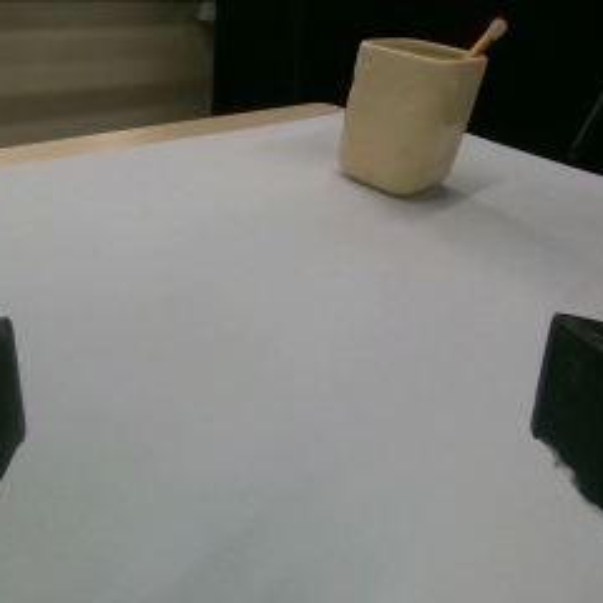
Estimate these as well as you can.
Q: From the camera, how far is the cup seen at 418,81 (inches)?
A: 16.0
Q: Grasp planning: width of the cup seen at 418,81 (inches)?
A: 3.8
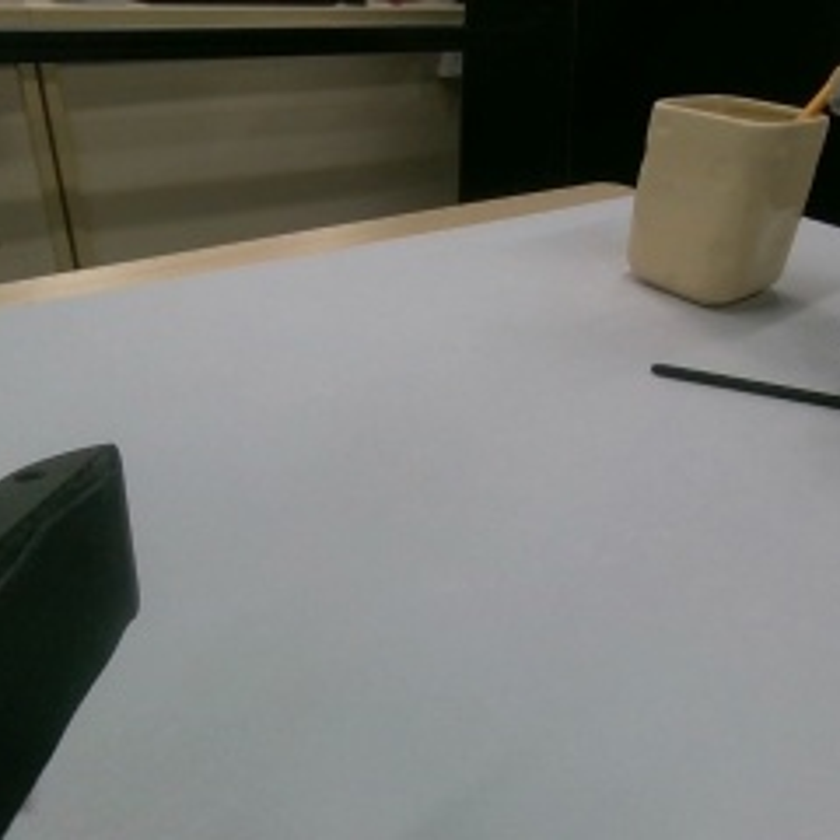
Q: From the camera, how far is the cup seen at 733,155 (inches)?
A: 16.7
